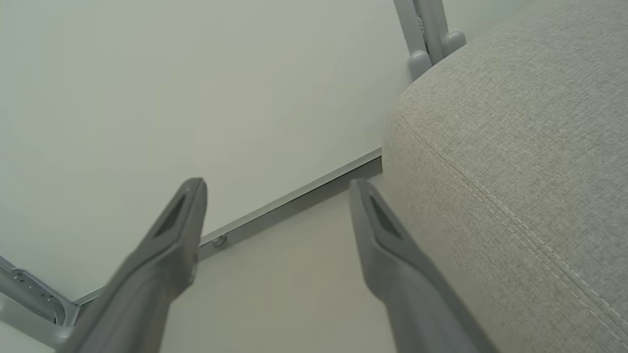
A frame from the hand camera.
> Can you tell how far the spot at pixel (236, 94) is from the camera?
64.6 cm.
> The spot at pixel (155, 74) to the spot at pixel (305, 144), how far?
31.8 cm.
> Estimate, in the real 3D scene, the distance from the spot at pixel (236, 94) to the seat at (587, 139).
52.1 cm.
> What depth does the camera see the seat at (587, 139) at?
25.6 cm.
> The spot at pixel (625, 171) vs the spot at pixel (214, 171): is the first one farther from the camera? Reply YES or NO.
NO.
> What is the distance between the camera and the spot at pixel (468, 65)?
37.8 cm.
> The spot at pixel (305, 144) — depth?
74.0 cm.
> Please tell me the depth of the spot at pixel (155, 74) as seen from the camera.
59.1 cm.
